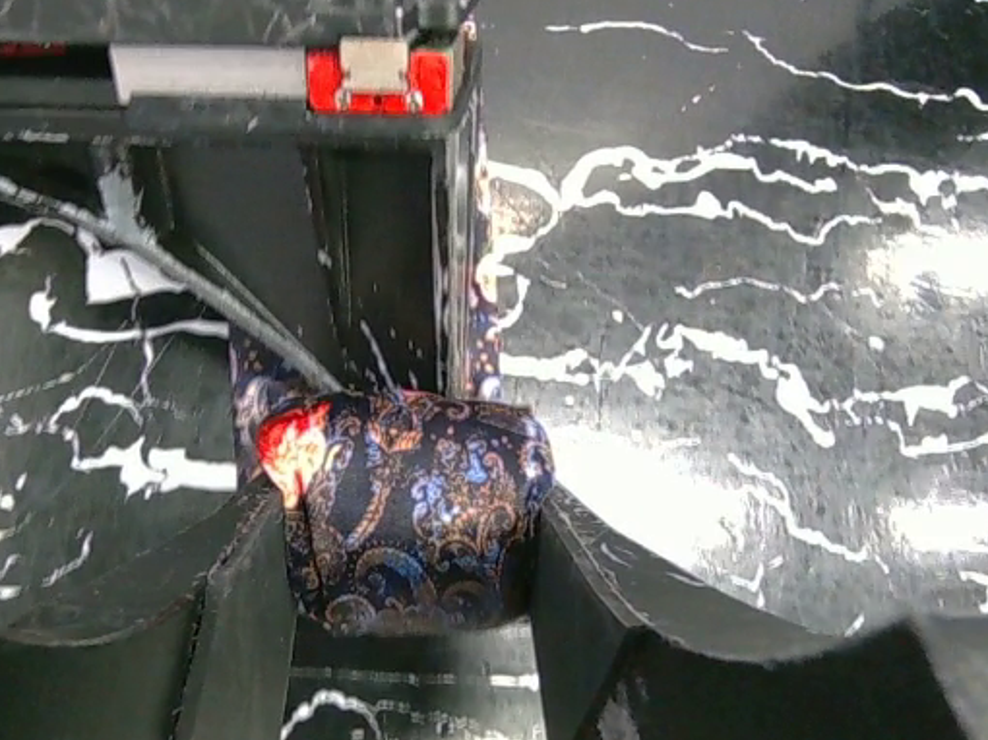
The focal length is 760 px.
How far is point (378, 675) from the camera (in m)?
0.173
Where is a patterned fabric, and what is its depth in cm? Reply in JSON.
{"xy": [411, 489], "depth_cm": 12.9}
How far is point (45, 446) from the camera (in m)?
0.174
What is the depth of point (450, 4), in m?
0.106
